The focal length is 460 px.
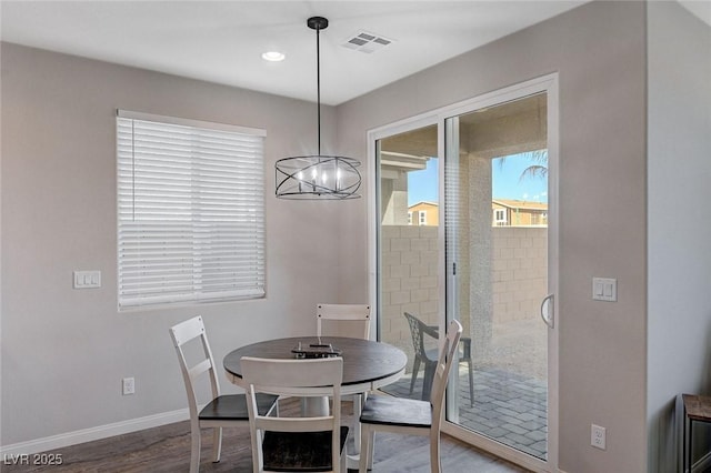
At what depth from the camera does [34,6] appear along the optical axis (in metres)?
2.48

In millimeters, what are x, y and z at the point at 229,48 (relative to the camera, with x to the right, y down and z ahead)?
(-842, -1258, 3066)

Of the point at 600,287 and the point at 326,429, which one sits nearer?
the point at 326,429

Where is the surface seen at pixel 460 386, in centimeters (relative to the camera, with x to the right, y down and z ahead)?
(76, 109, 332)

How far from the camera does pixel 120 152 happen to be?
338 cm

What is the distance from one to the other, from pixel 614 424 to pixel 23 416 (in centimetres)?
356

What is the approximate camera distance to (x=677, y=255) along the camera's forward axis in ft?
8.10

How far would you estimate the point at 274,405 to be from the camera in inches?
106

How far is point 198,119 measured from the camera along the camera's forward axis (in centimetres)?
370

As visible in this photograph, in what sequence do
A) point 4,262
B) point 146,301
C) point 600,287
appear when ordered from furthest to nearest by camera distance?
1. point 146,301
2. point 4,262
3. point 600,287

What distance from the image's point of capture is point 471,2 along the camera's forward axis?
98.2 inches

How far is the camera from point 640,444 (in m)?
2.28

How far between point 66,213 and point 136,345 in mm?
1062

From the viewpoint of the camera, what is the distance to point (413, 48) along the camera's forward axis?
122 inches

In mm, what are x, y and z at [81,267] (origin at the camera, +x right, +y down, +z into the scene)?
(-1905, 212, 3193)

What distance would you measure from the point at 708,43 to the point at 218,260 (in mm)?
3674

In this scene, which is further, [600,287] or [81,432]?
[81,432]

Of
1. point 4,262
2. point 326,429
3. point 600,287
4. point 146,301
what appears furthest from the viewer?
point 146,301

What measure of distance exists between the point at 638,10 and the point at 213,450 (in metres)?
3.43

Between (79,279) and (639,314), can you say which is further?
(79,279)

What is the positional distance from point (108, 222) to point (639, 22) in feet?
11.4

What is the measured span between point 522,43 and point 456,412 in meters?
2.53

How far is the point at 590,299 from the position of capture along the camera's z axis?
2480 millimetres
